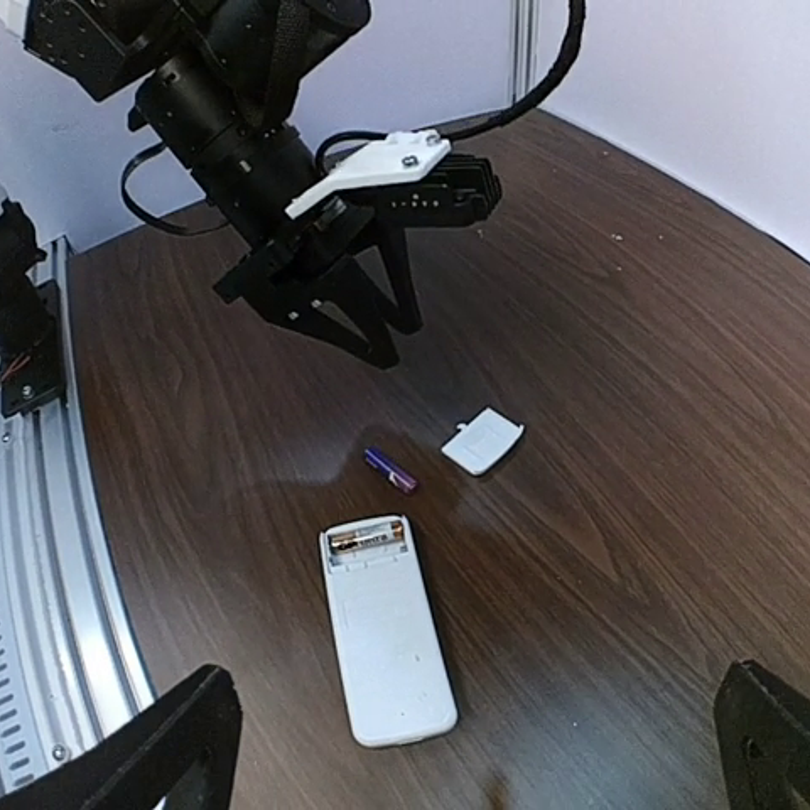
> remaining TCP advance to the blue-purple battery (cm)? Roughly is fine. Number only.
25
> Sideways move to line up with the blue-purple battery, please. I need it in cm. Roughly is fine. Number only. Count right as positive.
-5
